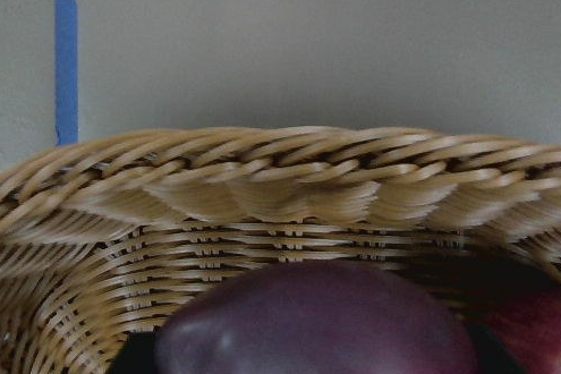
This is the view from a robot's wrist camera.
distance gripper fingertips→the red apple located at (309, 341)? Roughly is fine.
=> approximately 34 millimetres
